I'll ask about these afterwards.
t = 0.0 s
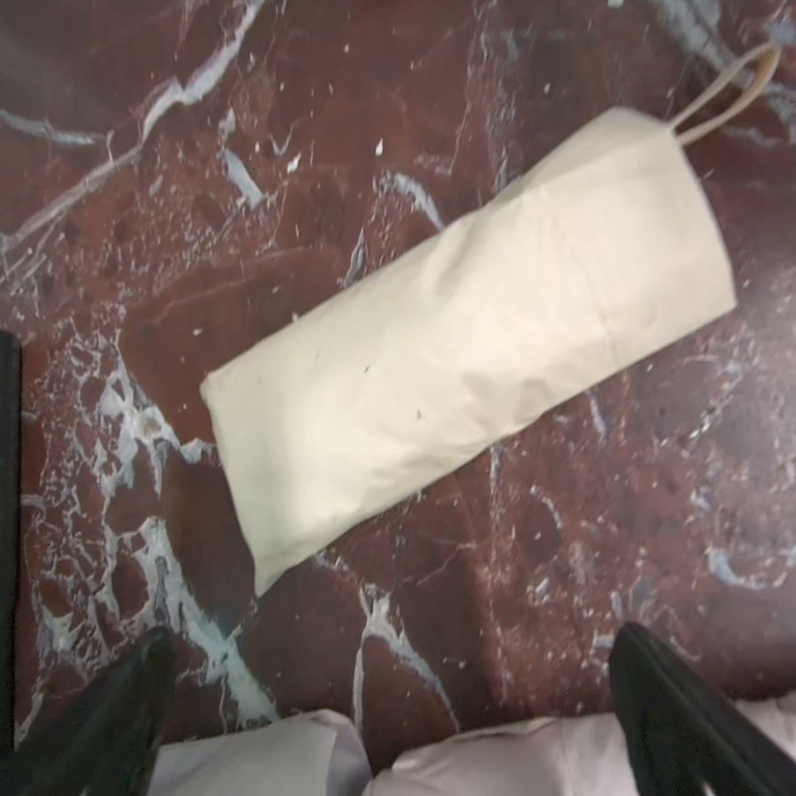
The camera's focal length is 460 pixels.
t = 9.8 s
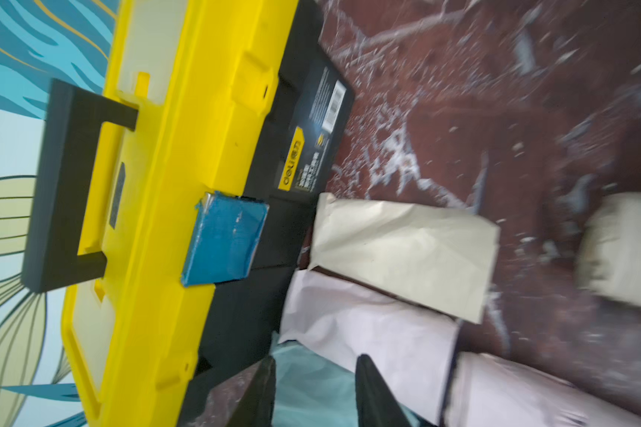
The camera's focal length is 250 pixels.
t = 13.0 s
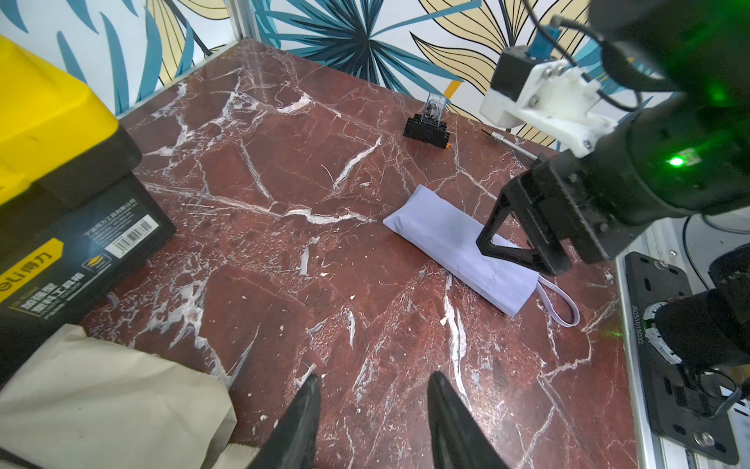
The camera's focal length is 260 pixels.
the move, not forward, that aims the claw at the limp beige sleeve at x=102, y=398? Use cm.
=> 21.2cm left, 11.1cm down
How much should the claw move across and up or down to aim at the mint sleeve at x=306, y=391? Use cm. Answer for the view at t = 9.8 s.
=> 0.9cm left, 17.6cm down
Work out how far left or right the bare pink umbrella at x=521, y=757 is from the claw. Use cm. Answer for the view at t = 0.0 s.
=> 3.7cm right
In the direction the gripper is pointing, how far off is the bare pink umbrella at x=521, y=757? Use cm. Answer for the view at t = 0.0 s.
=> 1.0cm
